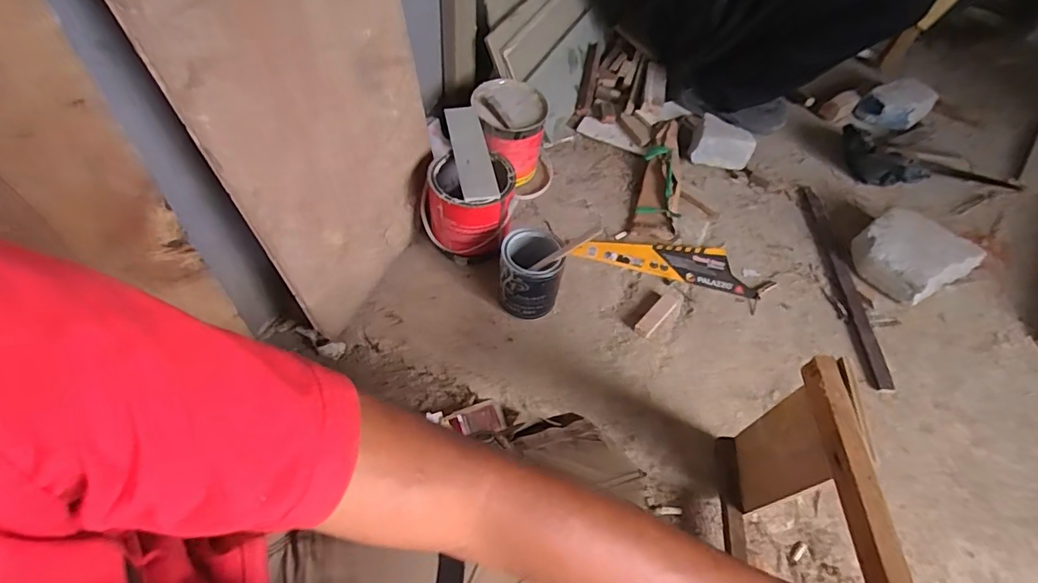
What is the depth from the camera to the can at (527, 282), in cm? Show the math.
Edges: (532, 227), (532, 319)
Real size across the view: about 16.1 cm
Apparent size = 319 - 227 = 92 px
Focal length: about 520 px
Distance from the camera = focal length * real size / apparent size = 520 * 16.1 / 92 = 91.0 cm
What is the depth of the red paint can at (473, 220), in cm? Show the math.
Edges: (452, 152), (452, 256)
Real size across the view: about 19.3 cm
Apparent size = 256 - 152 = 104 px
Distance from the camera = focal length * real size / apparent size = 520 * 19.3 / 104 = 96.5 cm
